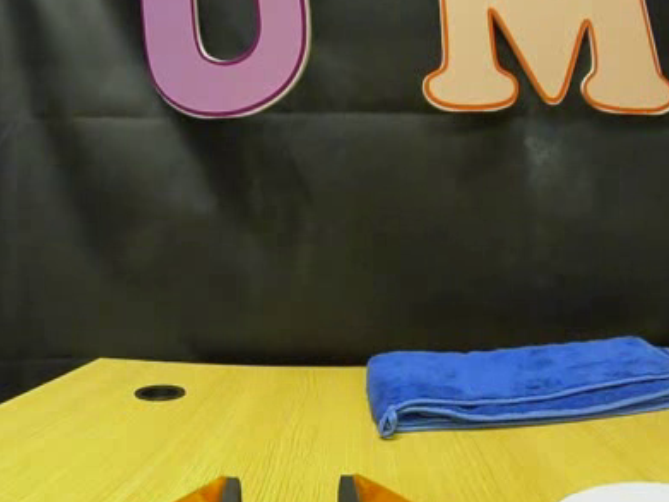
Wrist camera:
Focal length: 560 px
The spot at (404,137) has a depth from the camera of 24.6 inches.
The z-distance from the camera to the spot at (416,69) is 24.0 inches.
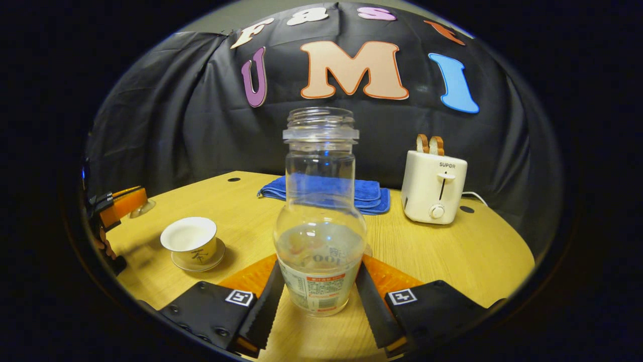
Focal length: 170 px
The spot at (324,69) has a depth from the camera of 17.3 inches.
The z-distance from the camera to the spot at (311,295) is 3.2 inches.
